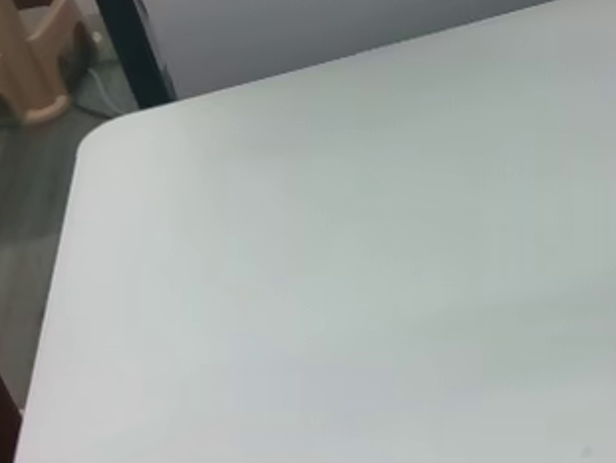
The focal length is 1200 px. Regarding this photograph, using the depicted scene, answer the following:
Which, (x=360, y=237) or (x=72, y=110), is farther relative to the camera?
(x=72, y=110)

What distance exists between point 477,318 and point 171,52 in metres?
0.40

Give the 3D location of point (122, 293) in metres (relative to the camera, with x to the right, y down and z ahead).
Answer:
(-0.091, 0.030, 0.594)

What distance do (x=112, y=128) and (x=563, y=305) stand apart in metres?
0.34

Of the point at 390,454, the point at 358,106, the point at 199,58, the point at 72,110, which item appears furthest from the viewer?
the point at 72,110

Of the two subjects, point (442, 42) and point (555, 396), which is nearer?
point (555, 396)

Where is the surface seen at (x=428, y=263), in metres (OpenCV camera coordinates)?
(0.055, 0.015, 0.548)

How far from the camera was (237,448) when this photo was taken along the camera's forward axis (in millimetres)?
483

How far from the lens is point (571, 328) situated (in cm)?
48.6

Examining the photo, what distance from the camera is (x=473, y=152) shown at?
2.013 feet

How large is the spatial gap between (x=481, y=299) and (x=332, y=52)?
0.36m

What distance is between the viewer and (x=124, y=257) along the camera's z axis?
24.39 inches

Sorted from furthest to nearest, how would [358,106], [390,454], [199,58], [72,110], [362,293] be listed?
[72,110], [199,58], [358,106], [362,293], [390,454]

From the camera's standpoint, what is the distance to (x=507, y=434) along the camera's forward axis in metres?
0.45

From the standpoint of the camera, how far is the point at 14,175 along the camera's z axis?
7.435ft

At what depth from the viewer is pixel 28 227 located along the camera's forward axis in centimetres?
210.4

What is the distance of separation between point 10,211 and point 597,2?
160.9 cm

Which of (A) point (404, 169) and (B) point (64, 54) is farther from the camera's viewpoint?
(B) point (64, 54)

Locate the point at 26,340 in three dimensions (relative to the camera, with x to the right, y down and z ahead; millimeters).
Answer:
(-420, 164, 1827)

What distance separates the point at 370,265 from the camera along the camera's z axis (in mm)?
558

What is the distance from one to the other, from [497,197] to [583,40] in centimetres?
15.1

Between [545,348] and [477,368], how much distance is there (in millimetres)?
28

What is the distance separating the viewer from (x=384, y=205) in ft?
1.95
